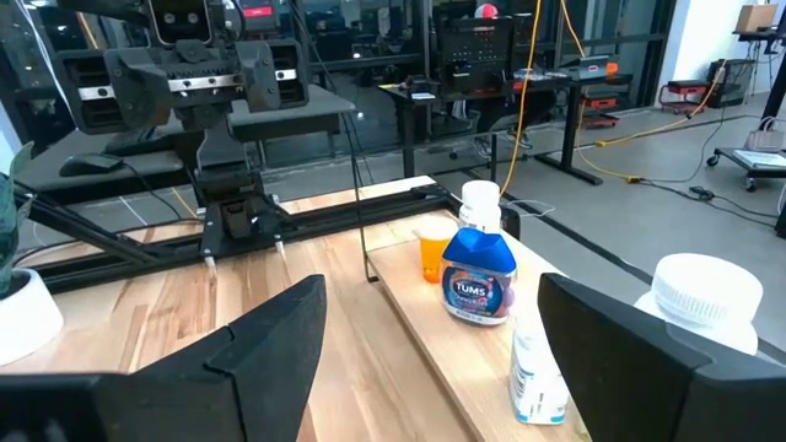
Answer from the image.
**Question:** To move the view from the white cap at [479, 190] over to the white bottle at [703, 296], should the frame pan left or right?
A. left
B. right
**Answer:** B

**Question:** If the image were wrongly displayed as its mirror image, which way would one look from the white cap at [479, 190] to find the white bottle at [703, 296], left or right?
A. left
B. right
**Answer:** A

**Question:** Calling sorted(objects, key=lambda o: o.y) on pixel coordinates with y pointing down, which is first, the white cap at [479, 190] or the white bottle at [703, 296]?
A. the white cap
B. the white bottle
**Answer:** A

